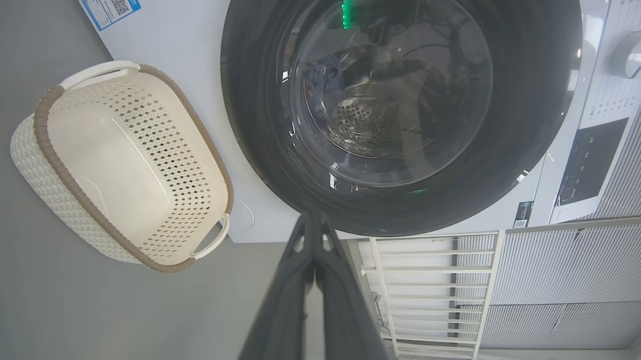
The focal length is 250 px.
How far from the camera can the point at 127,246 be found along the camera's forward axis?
0.987ft

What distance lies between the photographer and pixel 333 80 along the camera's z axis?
1.248 ft

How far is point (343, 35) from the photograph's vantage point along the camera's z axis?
0.343 metres

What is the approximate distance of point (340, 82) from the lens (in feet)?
1.250

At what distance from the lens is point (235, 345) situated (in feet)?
1.998

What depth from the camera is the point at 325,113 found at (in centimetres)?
40.9

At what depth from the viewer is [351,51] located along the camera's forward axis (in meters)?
0.354
